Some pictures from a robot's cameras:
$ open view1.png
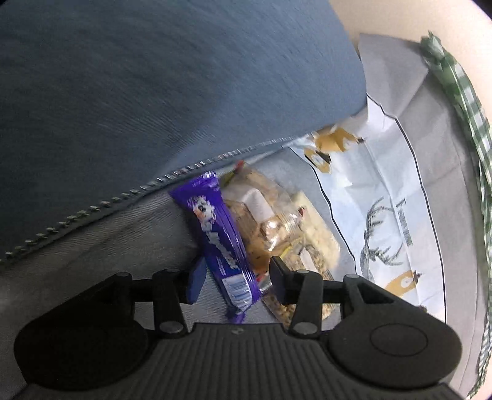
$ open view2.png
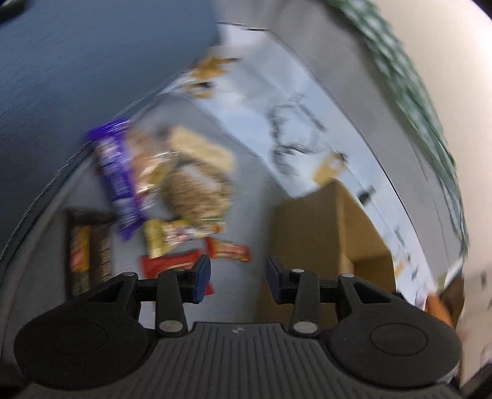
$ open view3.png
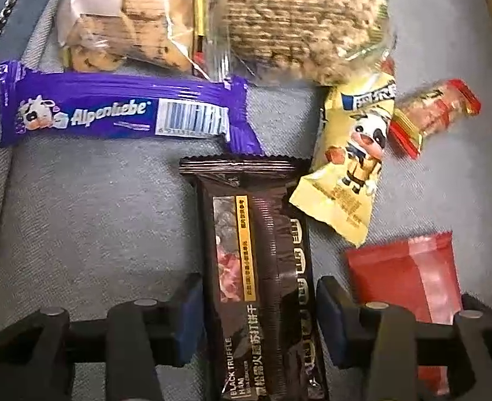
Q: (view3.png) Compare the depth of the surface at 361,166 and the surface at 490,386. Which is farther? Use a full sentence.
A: Comparing the surface at 490,386 and the surface at 361,166, the more distant object is the surface at 361,166.
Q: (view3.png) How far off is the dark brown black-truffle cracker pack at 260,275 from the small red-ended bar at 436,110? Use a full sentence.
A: The distance separating the small red-ended bar at 436,110 and the dark brown black-truffle cracker pack at 260,275 is roughly 5.3 inches.
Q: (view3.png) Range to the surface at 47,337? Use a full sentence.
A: From the lens, the surface at 47,337 is about 3.1 inches away.
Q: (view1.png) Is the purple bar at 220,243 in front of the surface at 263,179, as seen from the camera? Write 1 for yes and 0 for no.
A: 1
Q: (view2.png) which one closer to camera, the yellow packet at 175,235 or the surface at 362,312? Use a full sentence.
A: Weighing the yellow packet at 175,235 against the surface at 362,312 for camera distance, the nearer is the surface at 362,312.
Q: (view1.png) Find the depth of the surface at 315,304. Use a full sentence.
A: The depth at the surface at 315,304 is 2.8 inches.
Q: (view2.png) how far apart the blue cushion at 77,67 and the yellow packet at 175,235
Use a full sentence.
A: The Euclidean distance from the blue cushion at 77,67 to the yellow packet at 175,235 measures 7.5 inches.
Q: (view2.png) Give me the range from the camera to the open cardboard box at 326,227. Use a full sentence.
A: In camera coordinates, the open cardboard box at 326,227 has a depth of 11.9 inches.
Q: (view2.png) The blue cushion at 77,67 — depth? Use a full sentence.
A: Relative to the camera, the blue cushion at 77,67 sits at a depth of 4.0 inches.
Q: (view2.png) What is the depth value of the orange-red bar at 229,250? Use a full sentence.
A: The estimated depth of the orange-red bar at 229,250 from the camera is 12.0 inches.
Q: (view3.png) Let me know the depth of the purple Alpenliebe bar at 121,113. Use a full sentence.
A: In camera coordinates, the purple Alpenliebe bar at 121,113 has a depth of 6.6 inches.
